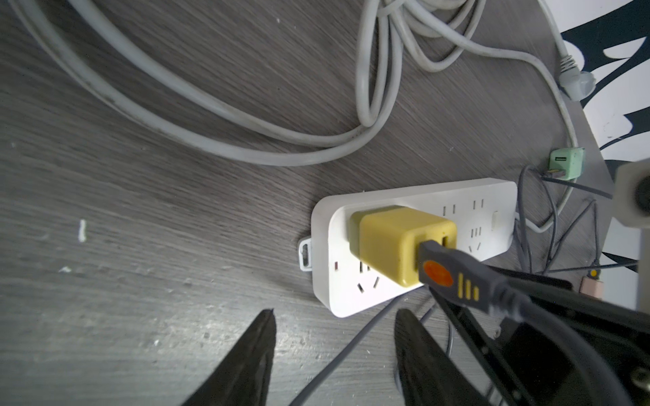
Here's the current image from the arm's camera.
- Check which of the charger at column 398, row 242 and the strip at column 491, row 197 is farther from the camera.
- The strip.
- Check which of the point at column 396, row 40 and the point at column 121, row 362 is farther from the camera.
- The point at column 396, row 40.
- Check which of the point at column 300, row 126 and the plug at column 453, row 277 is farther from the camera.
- The point at column 300, row 126.
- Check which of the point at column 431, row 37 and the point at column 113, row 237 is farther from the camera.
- The point at column 431, row 37.
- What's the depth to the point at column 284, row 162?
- 12.8 centimeters.
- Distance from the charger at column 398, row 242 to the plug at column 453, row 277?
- 2.7 centimeters.
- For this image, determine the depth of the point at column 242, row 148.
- 11.8 centimeters.
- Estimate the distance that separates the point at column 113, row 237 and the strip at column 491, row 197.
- 28.1 centimeters.
